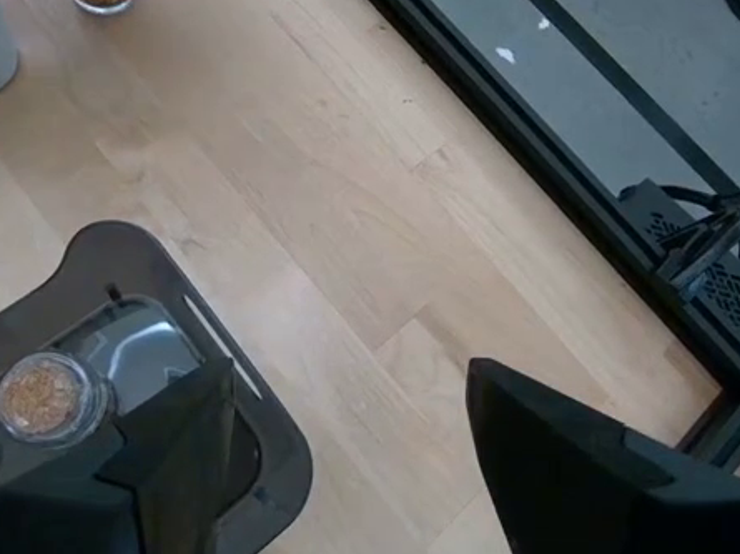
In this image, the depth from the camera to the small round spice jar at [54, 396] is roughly 211 mm.
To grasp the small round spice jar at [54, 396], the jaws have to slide left.
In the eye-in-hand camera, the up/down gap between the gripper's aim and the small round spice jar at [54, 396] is 59 mm down.
